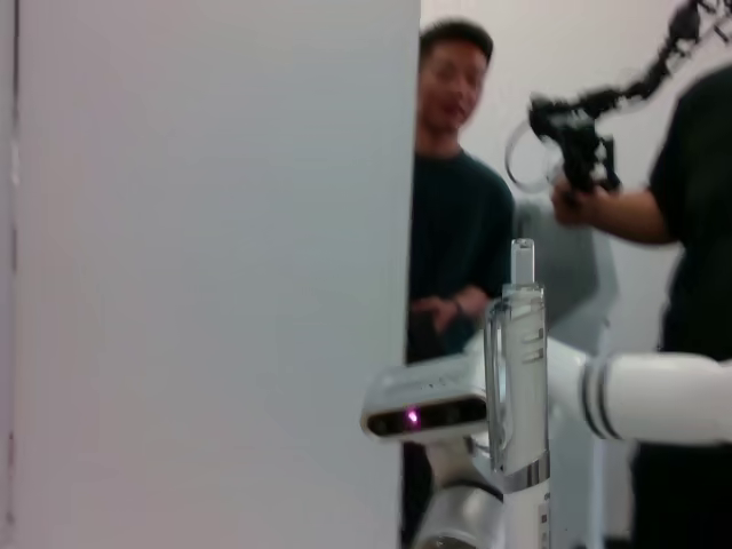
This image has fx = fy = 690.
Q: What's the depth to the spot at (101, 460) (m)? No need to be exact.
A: 0.71m.
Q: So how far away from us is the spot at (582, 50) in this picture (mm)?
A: 2112mm.
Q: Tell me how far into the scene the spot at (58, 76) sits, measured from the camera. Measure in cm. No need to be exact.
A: 67cm.
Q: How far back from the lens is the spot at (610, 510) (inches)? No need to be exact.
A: 87in.
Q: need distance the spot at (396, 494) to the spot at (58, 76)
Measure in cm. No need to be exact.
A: 53cm.
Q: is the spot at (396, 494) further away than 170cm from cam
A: No.
